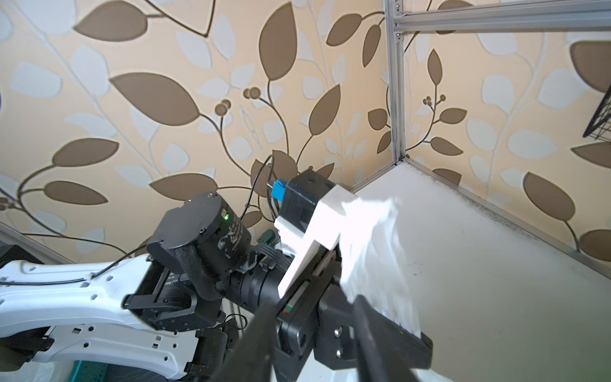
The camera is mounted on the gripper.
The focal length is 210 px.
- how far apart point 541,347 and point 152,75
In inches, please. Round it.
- 34 inches
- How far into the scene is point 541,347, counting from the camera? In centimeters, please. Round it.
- 37 centimeters
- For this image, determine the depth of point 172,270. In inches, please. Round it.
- 7 inches
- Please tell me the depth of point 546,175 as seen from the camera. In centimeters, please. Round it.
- 45 centimeters
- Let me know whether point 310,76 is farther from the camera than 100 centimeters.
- no
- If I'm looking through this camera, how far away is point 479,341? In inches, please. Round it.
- 16 inches
